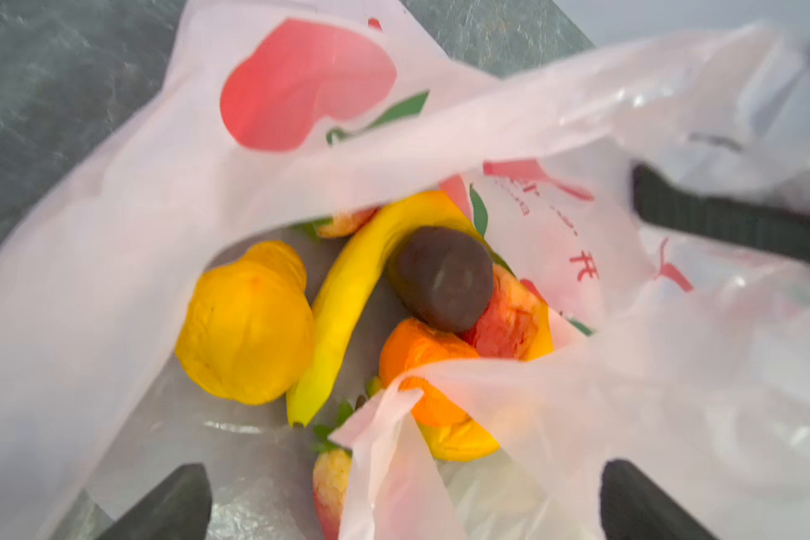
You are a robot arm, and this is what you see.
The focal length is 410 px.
Q1. Trimming the picture strip by strip from its bottom, does the banana located at column 354, row 286 survive longer than the strawberry located at column 332, row 490?
[A] yes
[B] no
A1. A

Q2. Would the yellow pear located at column 246, row 324 be on the left or right hand side of a person looking over the camera's shoulder?
[A] right
[B] left
A2. B

Q3. If the photo is trimmed a little at a time from the top, which of the strawberry located at column 332, row 490 or the yellow pear located at column 246, row 324 gets cut off first?
[A] the strawberry
[B] the yellow pear
A3. B

